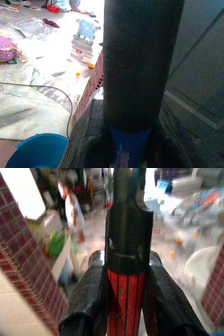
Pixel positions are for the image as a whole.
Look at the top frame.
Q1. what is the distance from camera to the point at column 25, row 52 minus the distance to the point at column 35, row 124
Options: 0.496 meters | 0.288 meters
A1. 0.496 meters

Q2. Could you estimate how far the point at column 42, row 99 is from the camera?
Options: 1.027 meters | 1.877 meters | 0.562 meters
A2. 1.027 meters

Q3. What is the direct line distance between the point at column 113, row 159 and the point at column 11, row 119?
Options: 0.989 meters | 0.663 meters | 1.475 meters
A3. 0.989 meters

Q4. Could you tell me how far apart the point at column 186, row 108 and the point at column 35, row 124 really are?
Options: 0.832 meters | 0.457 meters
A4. 0.832 meters

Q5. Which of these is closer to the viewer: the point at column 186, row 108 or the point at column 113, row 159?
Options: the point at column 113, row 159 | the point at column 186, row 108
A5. the point at column 113, row 159

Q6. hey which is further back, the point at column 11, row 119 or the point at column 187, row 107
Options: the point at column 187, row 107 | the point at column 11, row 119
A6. the point at column 11, row 119

